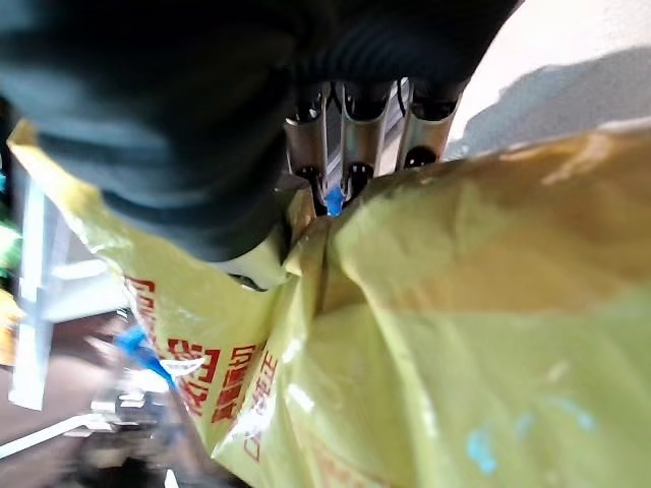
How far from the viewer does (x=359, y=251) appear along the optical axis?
104 mm

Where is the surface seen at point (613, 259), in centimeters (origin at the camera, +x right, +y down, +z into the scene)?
(6.4, 0.0, 6.8)

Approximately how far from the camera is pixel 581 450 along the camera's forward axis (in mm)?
65

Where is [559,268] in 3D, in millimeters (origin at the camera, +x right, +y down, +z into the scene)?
(56, 2, 73)

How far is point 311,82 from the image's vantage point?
9.6cm

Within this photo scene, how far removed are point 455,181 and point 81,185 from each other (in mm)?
119

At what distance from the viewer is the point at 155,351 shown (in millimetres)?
137

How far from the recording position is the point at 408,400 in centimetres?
8.7

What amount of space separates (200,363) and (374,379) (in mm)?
84

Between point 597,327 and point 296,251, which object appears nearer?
point 597,327

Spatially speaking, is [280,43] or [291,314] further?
[291,314]

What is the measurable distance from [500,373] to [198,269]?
0.11 m

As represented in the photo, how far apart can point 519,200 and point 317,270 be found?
6.2 cm

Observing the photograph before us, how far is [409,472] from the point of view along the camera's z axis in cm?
8.6

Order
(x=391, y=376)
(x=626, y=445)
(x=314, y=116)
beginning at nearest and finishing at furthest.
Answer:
(x=626, y=445) < (x=391, y=376) < (x=314, y=116)

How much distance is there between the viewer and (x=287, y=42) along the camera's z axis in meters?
0.06

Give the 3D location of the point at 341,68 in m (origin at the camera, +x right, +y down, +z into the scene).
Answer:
(0.008, -0.052, 0.088)

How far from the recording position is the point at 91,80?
51 millimetres

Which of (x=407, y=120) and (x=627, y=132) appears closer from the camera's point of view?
(x=627, y=132)

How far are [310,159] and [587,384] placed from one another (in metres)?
0.12

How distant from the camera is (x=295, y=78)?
9.3 centimetres

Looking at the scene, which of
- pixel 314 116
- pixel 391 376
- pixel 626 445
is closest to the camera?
pixel 626 445

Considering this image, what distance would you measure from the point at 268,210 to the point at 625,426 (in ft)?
0.30
